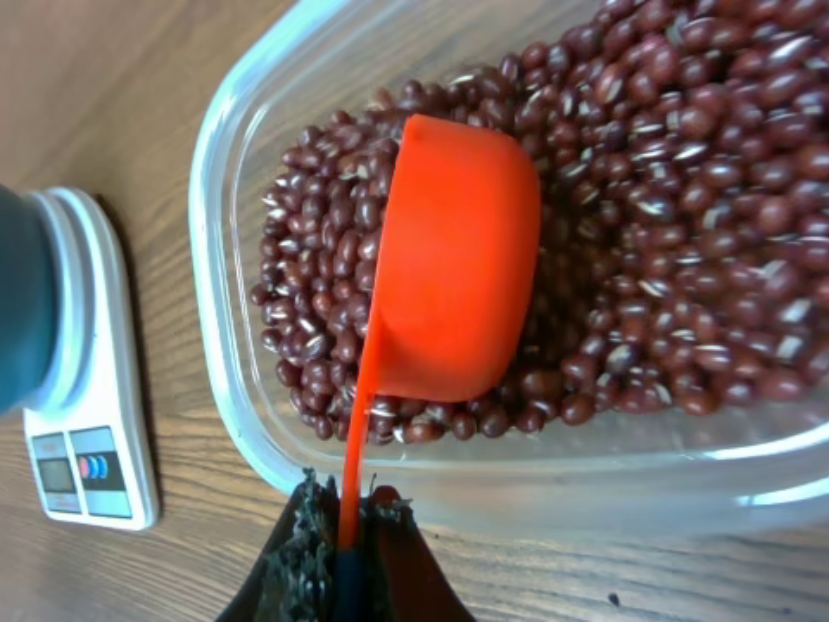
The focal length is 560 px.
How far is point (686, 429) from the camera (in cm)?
14.1
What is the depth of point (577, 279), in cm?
13.0
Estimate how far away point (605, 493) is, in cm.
15.8
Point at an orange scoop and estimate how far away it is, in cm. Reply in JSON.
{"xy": [461, 225], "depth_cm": 10.4}
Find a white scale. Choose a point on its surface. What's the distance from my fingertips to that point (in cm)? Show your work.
Where the fingertips would meet: at (362, 514), depth ≈ 9.5 cm
White scale: at (82, 417), depth ≈ 34.3 cm
Ahead = object depth − fingertip depth = 34.3 − 9.5 = 24.8 cm
Right of the fingertips ≈ -17.3 cm
Down from the fingertips ≈ 3.2 cm
Total distance = √(ahead² + right² + down²) = √(24.8² + (-17.3)² + 3.2²) = 30.4 cm
